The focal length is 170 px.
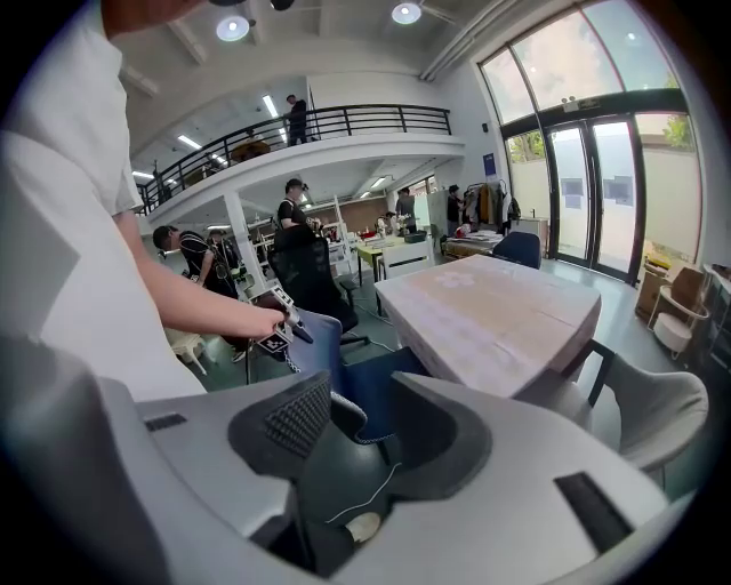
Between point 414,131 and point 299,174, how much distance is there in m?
2.81

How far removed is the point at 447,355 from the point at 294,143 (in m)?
4.51

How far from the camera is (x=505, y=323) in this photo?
0.38m

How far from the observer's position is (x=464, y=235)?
312.1 centimetres

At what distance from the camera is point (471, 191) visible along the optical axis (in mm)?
3152

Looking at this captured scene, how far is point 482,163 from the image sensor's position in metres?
2.88

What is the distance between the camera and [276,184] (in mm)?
3590

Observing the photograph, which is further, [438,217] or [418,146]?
[438,217]

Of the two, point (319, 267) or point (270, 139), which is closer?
point (319, 267)

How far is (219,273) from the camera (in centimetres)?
138.1

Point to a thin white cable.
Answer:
(372, 494)

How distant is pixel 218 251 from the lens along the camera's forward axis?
52.67 inches

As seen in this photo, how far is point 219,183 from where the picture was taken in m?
2.56

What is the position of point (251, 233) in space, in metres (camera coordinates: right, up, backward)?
(-2.581, 1.296, -3.467)

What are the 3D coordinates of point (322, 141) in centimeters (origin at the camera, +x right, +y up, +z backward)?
(-78.4, 281.7, -262.6)

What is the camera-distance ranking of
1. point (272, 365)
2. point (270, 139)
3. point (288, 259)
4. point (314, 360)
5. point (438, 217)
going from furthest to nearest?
point (438, 217) → point (270, 139) → point (272, 365) → point (288, 259) → point (314, 360)

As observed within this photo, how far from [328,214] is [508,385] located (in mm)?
5280

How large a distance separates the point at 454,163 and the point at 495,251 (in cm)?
410.3
